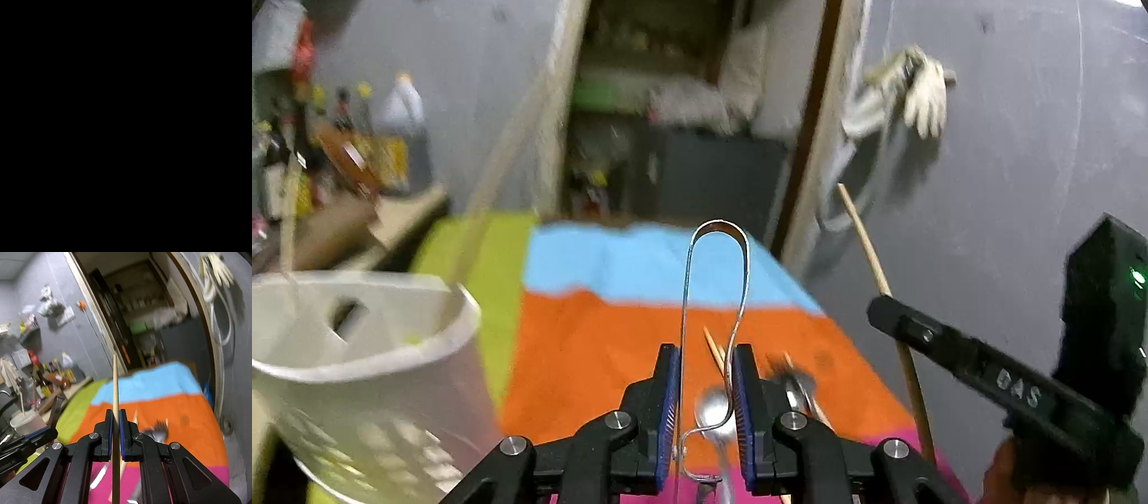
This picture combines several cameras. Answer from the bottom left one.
what is distance of point column 113, row 456 to the camera
Roughly is fine.
90 millimetres
What's the distance from my viewpoint to the wooden chopstick at column 115, row 384? Roughly is fine.
157 millimetres
Is point column 194, row 453 or is the fork at column 159, row 430 the farther one from the camera?
the fork at column 159, row 430
